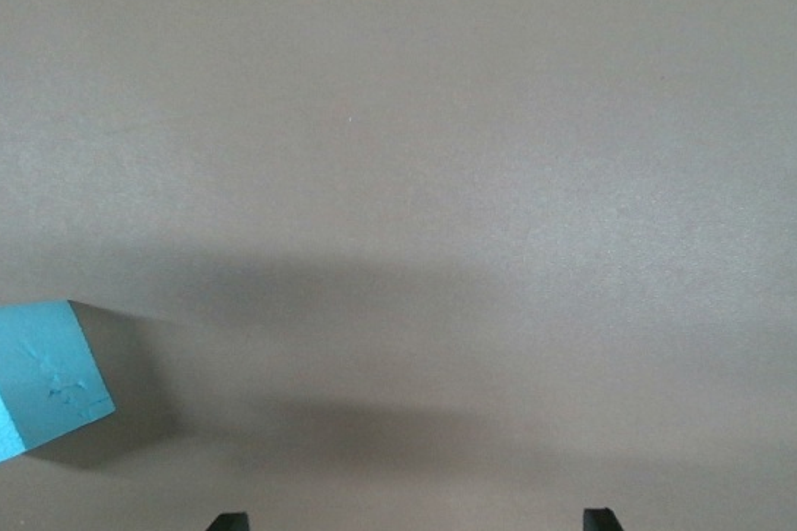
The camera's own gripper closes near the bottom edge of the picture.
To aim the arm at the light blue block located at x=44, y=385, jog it 163 mm to the left and 19 mm up.
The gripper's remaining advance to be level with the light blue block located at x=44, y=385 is 78 mm.
